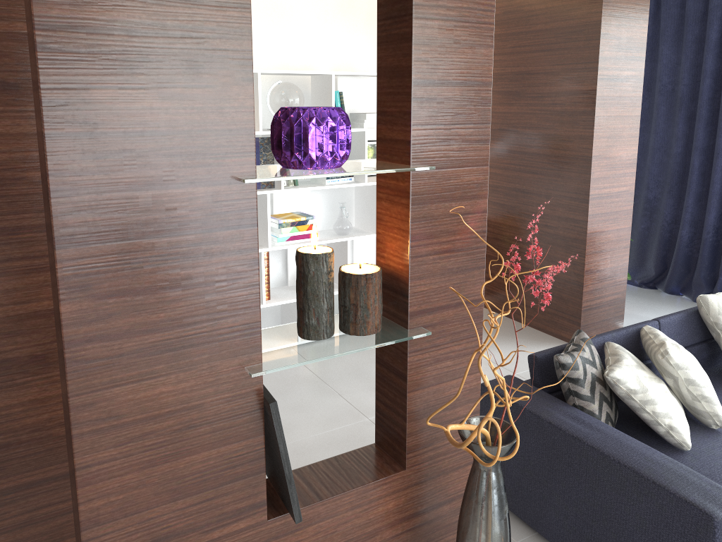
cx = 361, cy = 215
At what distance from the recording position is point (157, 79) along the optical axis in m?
0.82

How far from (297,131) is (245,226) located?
0.17 meters

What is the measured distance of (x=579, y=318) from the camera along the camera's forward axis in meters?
4.18

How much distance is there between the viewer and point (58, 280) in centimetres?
80

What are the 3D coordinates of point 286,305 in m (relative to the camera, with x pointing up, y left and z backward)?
(-0.61, 0.50, -4.20)

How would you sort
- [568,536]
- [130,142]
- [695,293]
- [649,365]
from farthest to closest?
[695,293]
[649,365]
[568,536]
[130,142]

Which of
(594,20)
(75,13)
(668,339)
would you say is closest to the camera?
(75,13)

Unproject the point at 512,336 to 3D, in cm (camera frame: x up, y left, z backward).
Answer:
(-86, -107, -439)

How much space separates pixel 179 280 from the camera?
2.88 feet

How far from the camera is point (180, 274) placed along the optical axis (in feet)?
2.88

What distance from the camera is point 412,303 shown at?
3.61 ft

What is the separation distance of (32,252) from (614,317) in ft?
12.3

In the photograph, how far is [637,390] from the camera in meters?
2.41

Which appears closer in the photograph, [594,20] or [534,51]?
[594,20]

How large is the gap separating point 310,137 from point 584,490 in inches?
71.2

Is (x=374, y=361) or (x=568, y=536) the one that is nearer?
(x=568, y=536)

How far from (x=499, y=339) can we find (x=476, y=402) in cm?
348

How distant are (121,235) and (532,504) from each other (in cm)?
212

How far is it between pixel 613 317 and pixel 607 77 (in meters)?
1.65

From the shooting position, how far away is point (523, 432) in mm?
2384

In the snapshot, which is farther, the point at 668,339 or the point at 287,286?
the point at 287,286

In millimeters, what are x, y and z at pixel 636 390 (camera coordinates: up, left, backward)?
(-677, -1065, -2408)

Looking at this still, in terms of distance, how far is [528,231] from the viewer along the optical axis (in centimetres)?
451
